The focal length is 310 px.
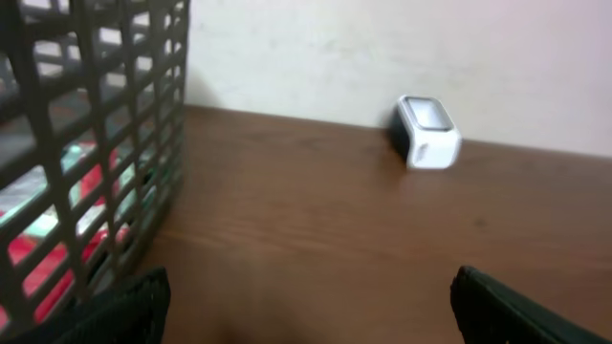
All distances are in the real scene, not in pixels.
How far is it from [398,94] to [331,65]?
14.5 cm

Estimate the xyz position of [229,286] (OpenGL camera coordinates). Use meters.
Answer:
(-0.073, -0.106, -0.290)

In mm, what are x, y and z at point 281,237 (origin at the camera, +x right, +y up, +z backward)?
(-30, -73, -351)

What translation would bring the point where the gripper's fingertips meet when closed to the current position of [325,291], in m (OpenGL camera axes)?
(0.018, -0.082, -0.205)

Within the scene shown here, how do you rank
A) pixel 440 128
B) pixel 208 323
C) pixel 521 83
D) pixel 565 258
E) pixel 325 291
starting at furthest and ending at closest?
pixel 521 83
pixel 440 128
pixel 565 258
pixel 325 291
pixel 208 323

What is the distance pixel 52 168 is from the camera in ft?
0.436

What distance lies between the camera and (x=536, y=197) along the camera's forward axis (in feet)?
1.683

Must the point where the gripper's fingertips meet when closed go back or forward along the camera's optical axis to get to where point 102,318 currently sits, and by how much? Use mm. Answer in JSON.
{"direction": "back", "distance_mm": 29}

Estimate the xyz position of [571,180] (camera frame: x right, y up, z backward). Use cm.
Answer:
(50.3, -1.5, -58.8)

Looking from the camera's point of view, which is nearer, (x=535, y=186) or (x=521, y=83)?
(x=535, y=186)

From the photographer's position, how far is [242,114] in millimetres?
604

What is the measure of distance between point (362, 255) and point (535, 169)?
47.1 centimetres

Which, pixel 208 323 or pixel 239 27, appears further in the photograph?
pixel 239 27

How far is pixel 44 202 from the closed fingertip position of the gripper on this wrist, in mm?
121

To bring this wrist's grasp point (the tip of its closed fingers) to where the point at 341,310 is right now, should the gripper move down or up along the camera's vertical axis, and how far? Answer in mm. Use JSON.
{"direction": "down", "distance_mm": 94}

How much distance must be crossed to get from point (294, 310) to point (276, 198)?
0.159 m

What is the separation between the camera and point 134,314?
0.078 m

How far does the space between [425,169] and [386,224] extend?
182mm

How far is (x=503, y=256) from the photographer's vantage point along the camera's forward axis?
1.246 feet

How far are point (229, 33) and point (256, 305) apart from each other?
0.454 metres

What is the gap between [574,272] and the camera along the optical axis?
0.374 metres

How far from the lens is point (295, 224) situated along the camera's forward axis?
0.372 metres

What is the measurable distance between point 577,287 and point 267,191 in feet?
1.264

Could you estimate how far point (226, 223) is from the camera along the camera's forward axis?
0.356 metres

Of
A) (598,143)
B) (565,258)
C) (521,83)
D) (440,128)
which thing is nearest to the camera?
(565,258)

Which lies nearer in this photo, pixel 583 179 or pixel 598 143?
pixel 583 179

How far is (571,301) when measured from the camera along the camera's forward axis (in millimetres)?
336
